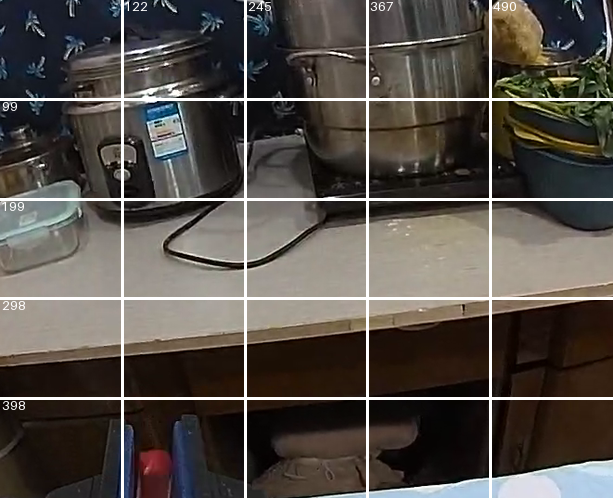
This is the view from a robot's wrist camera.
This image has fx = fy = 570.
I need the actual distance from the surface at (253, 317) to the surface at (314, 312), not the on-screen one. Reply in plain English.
Just about 6.2cm.
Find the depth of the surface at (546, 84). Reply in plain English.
Roughly 64.8cm.
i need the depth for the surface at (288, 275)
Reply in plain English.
The camera is 63.9cm from the surface at (288, 275).
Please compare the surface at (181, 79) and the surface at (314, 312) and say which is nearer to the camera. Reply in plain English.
The surface at (314, 312) is closest.
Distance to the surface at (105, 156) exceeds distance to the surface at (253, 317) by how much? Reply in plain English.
20.4cm.
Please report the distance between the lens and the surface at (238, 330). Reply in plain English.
It's 55.5cm away.
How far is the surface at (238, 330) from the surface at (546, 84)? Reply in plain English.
roughly 47.4cm
